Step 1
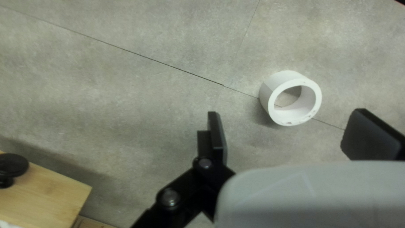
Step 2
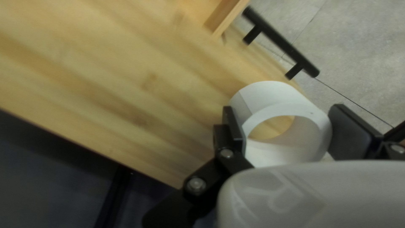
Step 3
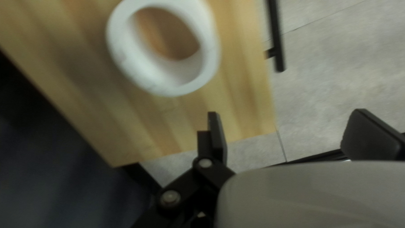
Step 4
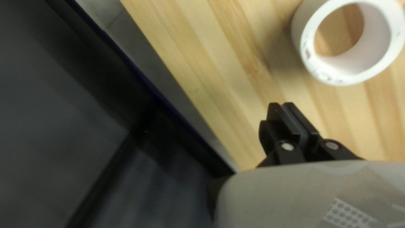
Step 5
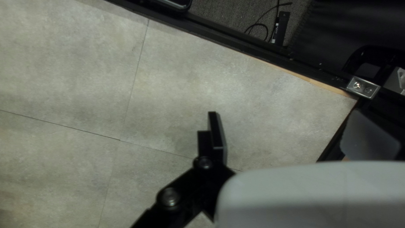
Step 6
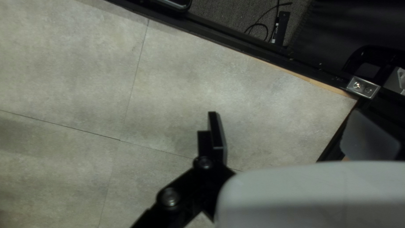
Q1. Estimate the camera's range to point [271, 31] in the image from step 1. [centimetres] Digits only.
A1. 27.9

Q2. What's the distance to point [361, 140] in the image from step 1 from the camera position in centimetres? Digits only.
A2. 13.7

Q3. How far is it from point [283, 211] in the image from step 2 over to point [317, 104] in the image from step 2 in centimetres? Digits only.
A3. 41.0

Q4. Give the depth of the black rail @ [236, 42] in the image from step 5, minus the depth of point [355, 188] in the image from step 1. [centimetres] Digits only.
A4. 20.2

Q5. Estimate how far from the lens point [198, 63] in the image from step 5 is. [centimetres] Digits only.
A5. 28.2

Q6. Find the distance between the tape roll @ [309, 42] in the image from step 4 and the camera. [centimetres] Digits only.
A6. 15.5

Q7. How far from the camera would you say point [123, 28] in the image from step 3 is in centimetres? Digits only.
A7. 12.8

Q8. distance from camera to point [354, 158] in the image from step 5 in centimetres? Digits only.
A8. 14.2

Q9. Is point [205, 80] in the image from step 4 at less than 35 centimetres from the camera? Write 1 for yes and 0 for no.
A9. 1

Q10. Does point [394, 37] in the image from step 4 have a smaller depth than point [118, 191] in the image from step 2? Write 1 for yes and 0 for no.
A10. 1

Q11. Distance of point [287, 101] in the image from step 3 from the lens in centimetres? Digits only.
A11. 40.7

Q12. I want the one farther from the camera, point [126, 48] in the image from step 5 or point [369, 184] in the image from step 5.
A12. point [126, 48] in the image from step 5

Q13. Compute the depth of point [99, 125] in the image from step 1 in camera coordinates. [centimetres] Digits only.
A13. 32.5

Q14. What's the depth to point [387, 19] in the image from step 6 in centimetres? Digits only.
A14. 63.7

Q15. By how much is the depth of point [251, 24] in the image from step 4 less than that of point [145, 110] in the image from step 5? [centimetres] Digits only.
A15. 11.5

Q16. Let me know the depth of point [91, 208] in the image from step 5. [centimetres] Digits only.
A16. 37.2

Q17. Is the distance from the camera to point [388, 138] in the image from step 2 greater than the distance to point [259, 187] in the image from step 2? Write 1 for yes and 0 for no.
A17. 1

